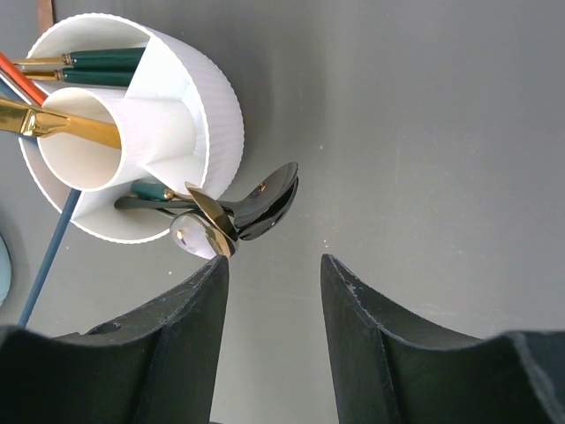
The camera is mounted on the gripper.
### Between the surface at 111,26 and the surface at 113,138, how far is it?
Looks like 6.9 cm.

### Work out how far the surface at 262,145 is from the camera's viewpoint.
Approximately 30.2 cm.

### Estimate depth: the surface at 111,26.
21.7 cm.

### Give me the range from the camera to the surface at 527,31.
Depth: 23.7 cm.

